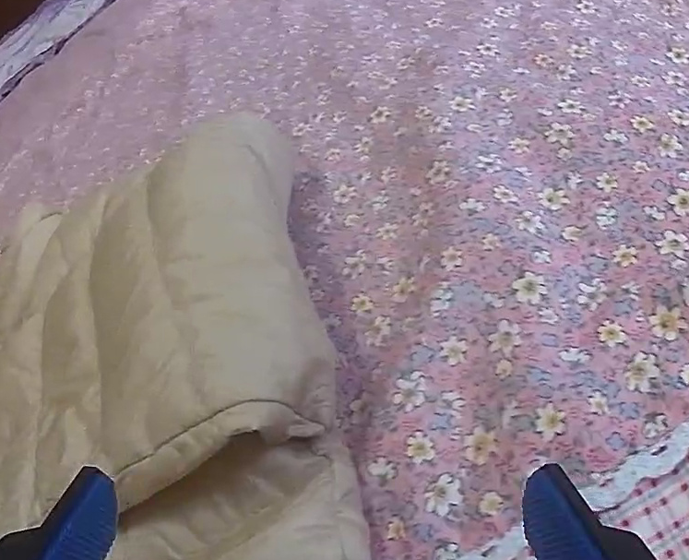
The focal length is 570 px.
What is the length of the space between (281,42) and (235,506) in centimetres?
37.4

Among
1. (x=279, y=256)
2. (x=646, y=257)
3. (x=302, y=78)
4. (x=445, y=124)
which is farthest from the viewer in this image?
(x=302, y=78)

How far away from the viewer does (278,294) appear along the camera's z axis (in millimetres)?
178

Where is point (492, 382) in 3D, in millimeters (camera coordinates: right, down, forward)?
(44, 30, 162)

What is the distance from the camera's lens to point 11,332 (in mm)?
298

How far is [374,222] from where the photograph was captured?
233 millimetres

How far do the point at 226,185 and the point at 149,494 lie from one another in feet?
0.396

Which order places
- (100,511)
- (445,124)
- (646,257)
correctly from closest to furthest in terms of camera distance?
(100,511)
(646,257)
(445,124)

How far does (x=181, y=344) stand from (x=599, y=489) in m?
0.131

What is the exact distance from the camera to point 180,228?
0.715ft

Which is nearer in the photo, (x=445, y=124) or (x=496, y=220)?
(x=496, y=220)

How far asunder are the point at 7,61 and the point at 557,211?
1.548 meters

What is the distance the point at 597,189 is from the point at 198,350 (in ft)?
0.483

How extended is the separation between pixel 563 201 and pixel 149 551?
182mm

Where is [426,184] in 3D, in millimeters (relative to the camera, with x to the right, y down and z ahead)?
(33, -39, 229)

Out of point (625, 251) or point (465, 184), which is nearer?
point (625, 251)

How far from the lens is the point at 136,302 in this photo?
8.06 inches

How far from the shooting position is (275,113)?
0.345 m

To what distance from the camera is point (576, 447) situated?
13.6cm

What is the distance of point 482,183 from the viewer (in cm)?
21.4

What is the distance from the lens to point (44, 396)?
24.2cm

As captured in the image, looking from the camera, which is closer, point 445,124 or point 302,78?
point 445,124

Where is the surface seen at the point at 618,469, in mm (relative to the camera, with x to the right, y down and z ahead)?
(71, 47, 128)
